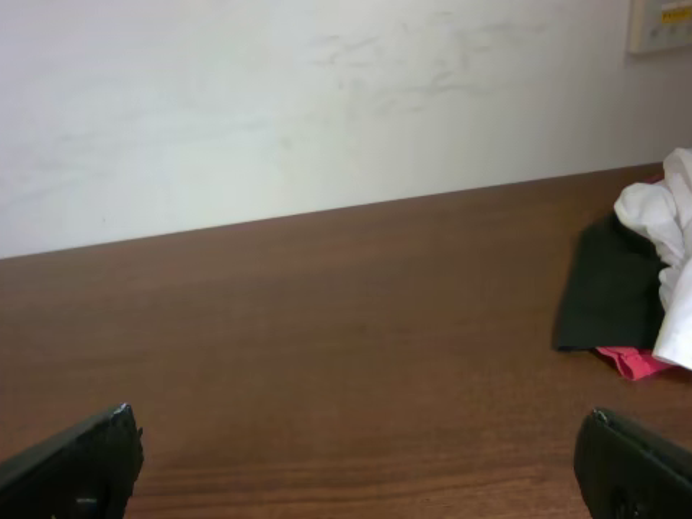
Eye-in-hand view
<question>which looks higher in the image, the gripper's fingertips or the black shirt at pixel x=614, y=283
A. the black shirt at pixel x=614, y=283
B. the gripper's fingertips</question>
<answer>A.</answer>
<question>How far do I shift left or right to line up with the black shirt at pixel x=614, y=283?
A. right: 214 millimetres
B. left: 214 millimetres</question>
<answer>A.</answer>
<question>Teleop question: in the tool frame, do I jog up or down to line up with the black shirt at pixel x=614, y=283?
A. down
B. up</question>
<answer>A.</answer>
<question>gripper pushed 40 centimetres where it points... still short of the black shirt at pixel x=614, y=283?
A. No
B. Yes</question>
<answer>A.</answer>
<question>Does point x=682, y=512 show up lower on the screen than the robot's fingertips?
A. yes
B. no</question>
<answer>A.</answer>
